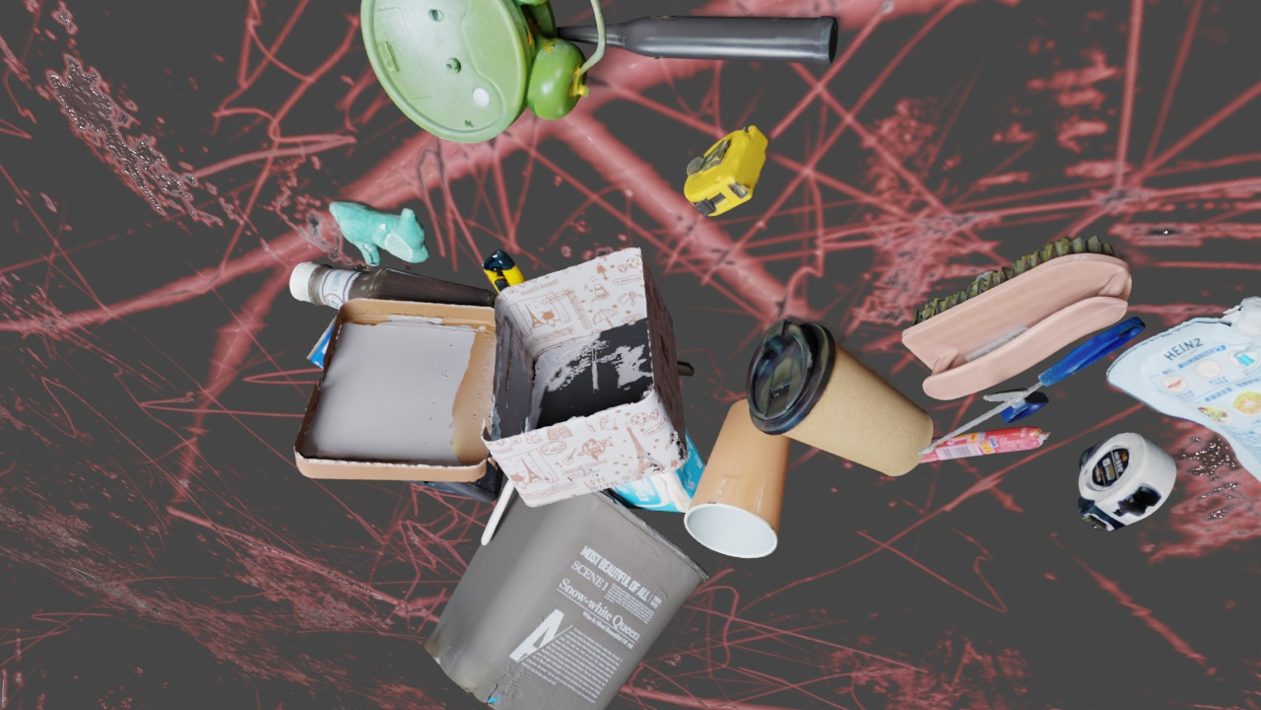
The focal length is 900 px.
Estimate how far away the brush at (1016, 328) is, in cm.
59.4
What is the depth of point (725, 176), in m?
0.570
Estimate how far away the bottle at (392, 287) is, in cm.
80.9
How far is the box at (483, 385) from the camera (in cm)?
67.8
